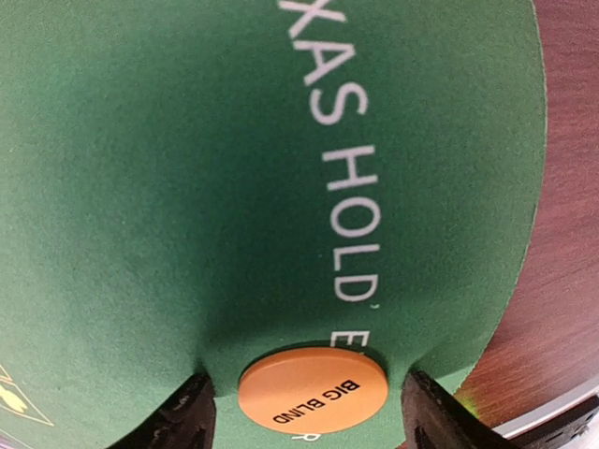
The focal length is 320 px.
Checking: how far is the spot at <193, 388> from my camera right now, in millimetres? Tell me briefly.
The camera is 79 millimetres from the spot at <193, 388>.
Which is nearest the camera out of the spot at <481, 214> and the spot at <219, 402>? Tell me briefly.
Going with the spot at <481, 214>.
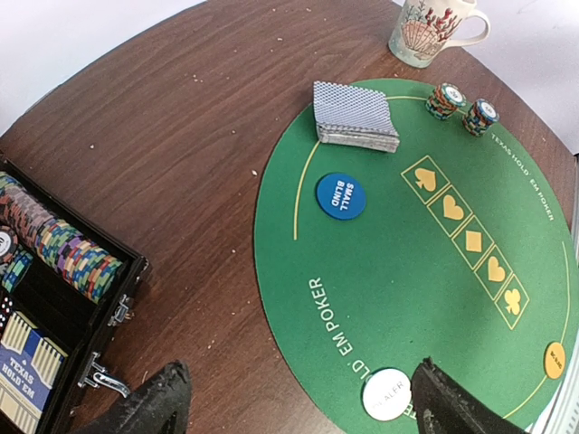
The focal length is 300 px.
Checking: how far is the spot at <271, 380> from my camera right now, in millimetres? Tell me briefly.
The camera is 223 millimetres from the spot at <271, 380>.
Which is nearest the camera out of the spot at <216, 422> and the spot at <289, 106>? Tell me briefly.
Going with the spot at <216, 422>.
